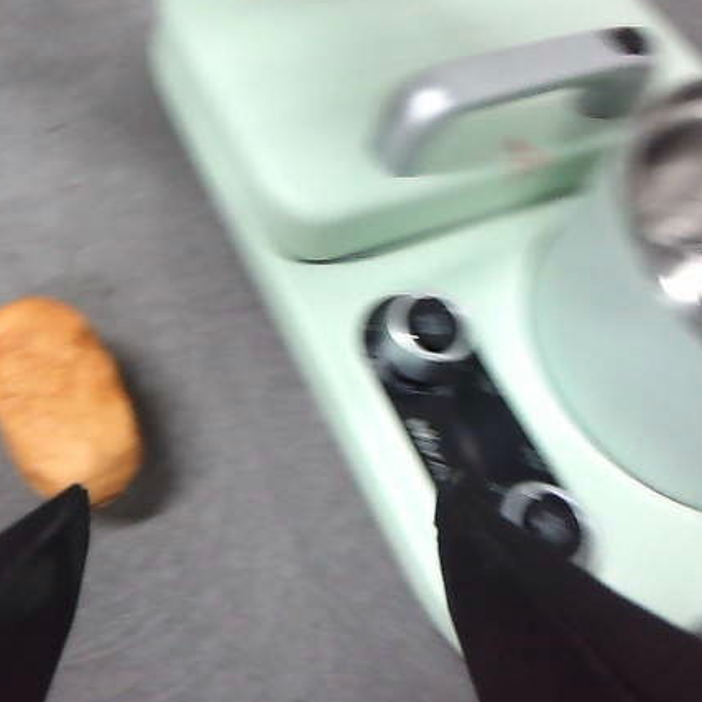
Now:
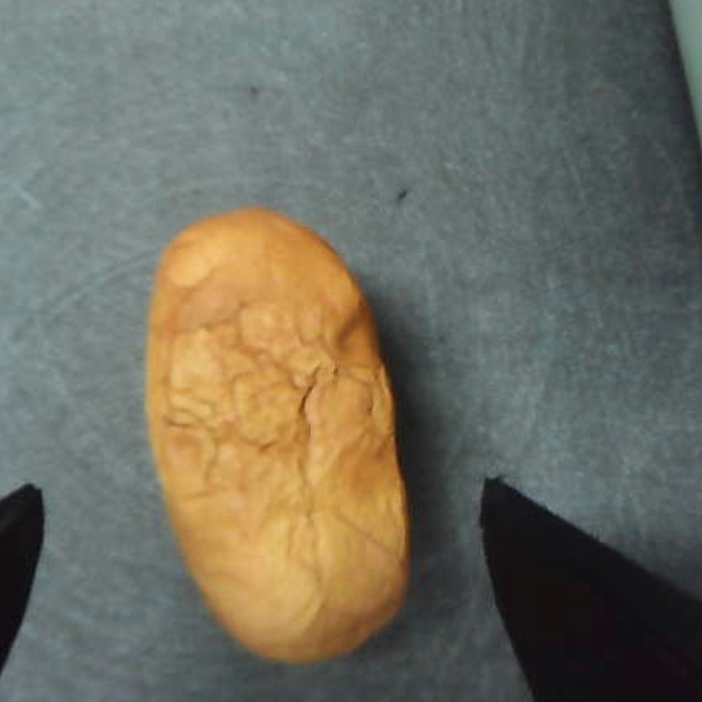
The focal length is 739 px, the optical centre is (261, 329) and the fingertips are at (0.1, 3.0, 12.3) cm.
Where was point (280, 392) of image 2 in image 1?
[54, 370]
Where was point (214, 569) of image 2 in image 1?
[39, 456]
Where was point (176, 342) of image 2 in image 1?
out of view
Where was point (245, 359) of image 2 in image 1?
[34, 360]
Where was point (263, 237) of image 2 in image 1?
[33, 307]
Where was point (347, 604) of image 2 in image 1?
[108, 452]
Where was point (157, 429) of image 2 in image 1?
out of view
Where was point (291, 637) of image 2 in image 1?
[86, 472]
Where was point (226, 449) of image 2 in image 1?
[32, 401]
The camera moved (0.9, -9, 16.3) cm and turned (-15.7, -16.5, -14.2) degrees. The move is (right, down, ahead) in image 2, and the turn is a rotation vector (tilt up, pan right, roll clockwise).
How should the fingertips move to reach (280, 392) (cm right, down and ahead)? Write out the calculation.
Same point in image 1: (54, 370)
Lens distortion: small
Corrected for the turn = (54, 370) rotated by (15.7, 16.5, 14.2) degrees = (290, 142)
Parallax in y = 142 - 392 = -250 px
Pixels from centre = 142 - 329 = -187 px
Depth = (focal length · move down - pixels from centre · move ahead) / parallax = (739 · (-9) - (-187) · 16.3) / (-250) = (-6651 - (-3048.1)) / (-250) = -3602.9 / (-250) = 14.4 cm
Right of the camera = (x - centre x) · depth / focal length = (280 - 261) · 14.4 / 739 = 0.4 cm
Down from the camera = (y - centre y) · depth / focal length = (392 - 329) · 14.4 / 739 = 1.2 cm
Offset = (right, down, depth) - fingertips = (0.4, 1.2, 14.4) - (0.1, 3.0, 12.3) = (0.3, -1.8, 2.1) cm
Between the fingers? no
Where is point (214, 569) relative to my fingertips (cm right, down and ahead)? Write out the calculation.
Same point in image 1: (39, 456)
Lens distortion: small
Corrected for the turn = (39, 456) rotated by (15.7, 16.5, 14.2) degrees = (259, 222)
Parallax in y = 222 - 569 = -347 px
Pixels from centre = 222 - 329 = -107 px
Depth = (focal length · move down - pixels from centre · move ahead) / parallax = (739 · (-9) - (-107) · 16.3) / (-347) = (-6651 - (-1744.1)) / (-347) = -4906.9 / (-347) = 14.1 cm
Right of the camera = (x - centre x) · depth / focal length = (214 - 261) · 14.1 / 739 = -0.9 cm
Down from the camera = (y - centre y) · depth / focal length = (569 - 329) · 14.1 / 739 = 4.6 cm
Offset = (right, down, depth) - fingertips = (-0.9, 4.6, 14.1) - (0.1, 3.0, 12.3) = (-1.0, 1.6, 1.8) cm
Between the fingers? no
